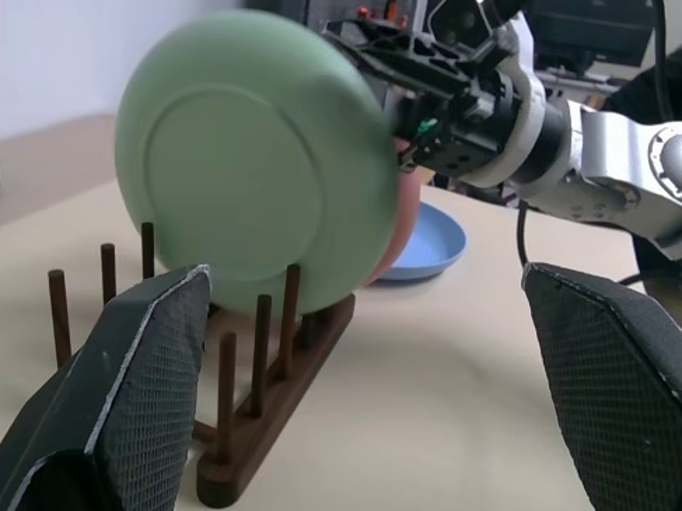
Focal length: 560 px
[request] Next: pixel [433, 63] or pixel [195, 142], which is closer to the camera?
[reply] The nearer one is pixel [433, 63].
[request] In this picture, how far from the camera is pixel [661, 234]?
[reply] 12.8 inches from the camera.
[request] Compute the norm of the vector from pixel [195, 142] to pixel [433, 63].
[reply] My estimate is 5.5 inches.
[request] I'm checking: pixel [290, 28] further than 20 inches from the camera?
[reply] Nope.
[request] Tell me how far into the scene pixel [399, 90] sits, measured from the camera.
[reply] Maybe 11.6 inches.
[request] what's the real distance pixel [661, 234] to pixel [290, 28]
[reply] About 9.5 inches apart.
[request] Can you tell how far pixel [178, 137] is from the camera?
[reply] 12.4 inches from the camera.
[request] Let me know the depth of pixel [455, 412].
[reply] It's about 14.3 inches away.
